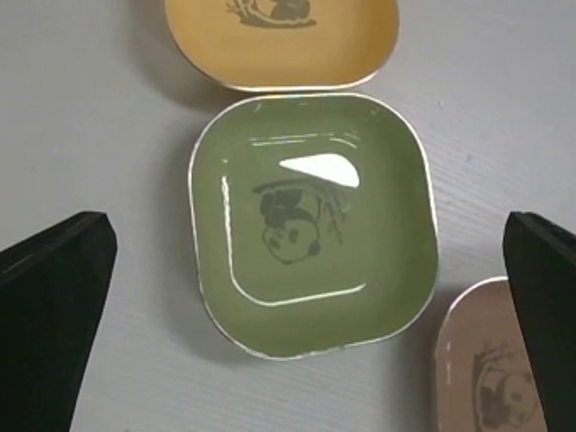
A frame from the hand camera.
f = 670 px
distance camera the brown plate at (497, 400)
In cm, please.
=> Its depth is about 42.9 cm.
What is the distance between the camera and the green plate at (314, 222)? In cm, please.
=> About 40.1 cm from the camera.
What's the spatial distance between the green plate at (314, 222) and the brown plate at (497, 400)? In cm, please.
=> Just about 16.8 cm.
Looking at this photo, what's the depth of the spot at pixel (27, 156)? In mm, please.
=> Depth: 358 mm.
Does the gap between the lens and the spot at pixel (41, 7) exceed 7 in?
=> Yes
